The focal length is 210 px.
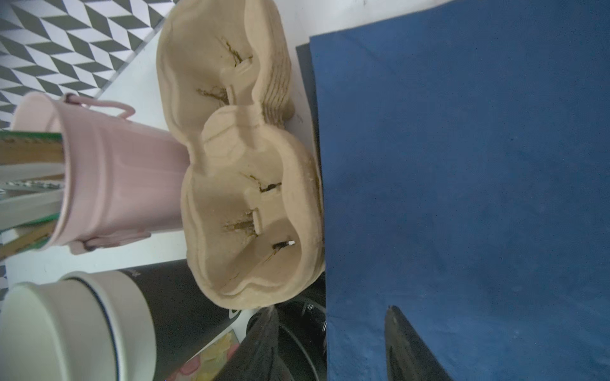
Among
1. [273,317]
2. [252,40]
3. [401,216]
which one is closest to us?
[273,317]

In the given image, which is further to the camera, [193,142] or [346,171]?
[193,142]

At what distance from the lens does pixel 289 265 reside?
5.41 inches

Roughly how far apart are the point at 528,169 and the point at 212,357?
0.867 ft

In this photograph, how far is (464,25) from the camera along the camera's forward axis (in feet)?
0.358

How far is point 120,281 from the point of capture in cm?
13.0

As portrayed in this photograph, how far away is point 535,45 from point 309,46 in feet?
0.363

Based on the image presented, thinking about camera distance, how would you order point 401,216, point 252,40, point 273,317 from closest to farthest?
point 273,317 < point 401,216 < point 252,40

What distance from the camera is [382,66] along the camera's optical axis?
118 millimetres

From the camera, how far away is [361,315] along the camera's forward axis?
0.376 feet

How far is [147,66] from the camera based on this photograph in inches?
11.38

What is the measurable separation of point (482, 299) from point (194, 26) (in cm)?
24.8

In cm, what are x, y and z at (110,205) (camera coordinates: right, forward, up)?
(-13.6, 13.6, -0.4)

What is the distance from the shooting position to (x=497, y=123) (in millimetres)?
104

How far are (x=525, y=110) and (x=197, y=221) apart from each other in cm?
20.1

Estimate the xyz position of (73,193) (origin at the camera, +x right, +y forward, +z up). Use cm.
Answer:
(-13.9, 11.9, 0.3)

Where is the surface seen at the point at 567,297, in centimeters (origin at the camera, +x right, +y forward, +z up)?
(10.8, 9.4, -4.0)

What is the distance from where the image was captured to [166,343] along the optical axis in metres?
0.130

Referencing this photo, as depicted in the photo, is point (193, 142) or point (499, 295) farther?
point (193, 142)

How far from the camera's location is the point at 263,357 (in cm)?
7.3

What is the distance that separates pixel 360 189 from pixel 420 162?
34 millimetres

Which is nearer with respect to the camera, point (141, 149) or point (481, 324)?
point (481, 324)
